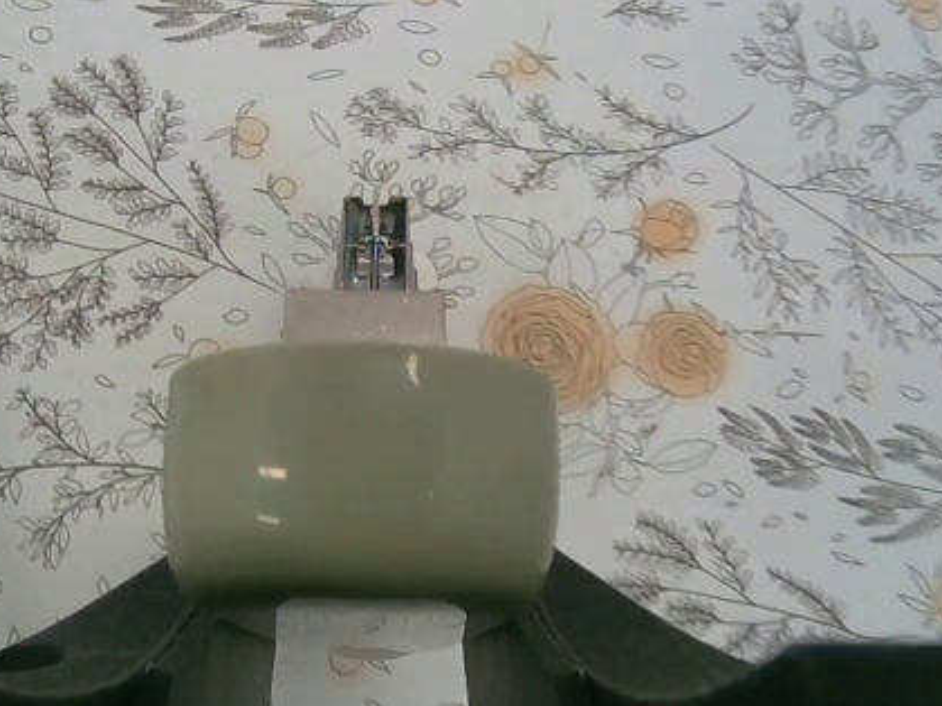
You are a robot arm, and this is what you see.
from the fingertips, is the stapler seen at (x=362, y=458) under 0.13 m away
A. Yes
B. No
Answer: A.
